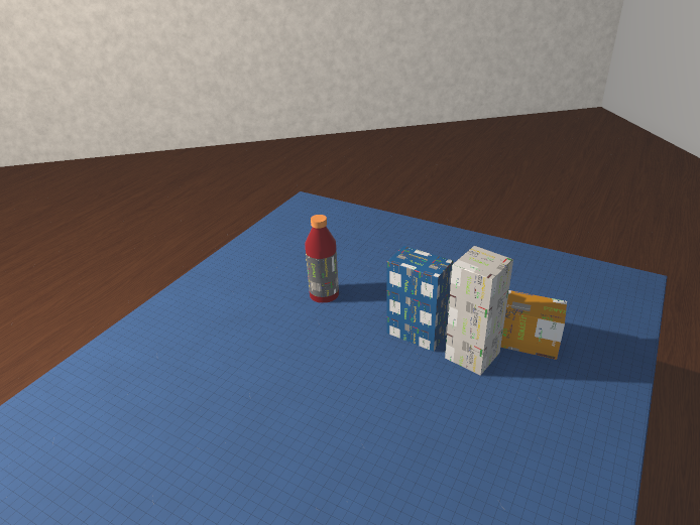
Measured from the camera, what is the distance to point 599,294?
109.2 centimetres

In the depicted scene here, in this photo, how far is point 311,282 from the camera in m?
1.089

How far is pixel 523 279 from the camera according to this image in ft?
3.756

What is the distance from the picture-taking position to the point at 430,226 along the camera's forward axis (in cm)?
134.5

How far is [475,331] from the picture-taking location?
88.2cm

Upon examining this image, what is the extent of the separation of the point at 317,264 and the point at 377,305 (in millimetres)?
148

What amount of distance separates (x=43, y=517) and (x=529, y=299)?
2.612 feet

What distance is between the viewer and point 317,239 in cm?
103.3

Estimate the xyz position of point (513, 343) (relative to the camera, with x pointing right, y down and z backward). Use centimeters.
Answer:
(28.8, 14.2, -96.0)

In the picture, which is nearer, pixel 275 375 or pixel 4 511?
pixel 4 511

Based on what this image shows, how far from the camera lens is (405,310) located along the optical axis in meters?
0.963

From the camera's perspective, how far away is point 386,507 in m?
0.732

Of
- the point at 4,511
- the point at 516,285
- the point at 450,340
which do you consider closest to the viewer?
the point at 4,511

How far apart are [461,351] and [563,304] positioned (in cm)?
19.7

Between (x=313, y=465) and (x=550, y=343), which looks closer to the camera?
(x=313, y=465)

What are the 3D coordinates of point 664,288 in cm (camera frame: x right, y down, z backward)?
(63.8, 5.4, -110.1)

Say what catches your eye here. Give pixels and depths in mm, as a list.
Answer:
- box (419, 296): 929 mm
- bottle (322, 261): 1049 mm

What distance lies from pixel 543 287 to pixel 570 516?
0.507 metres
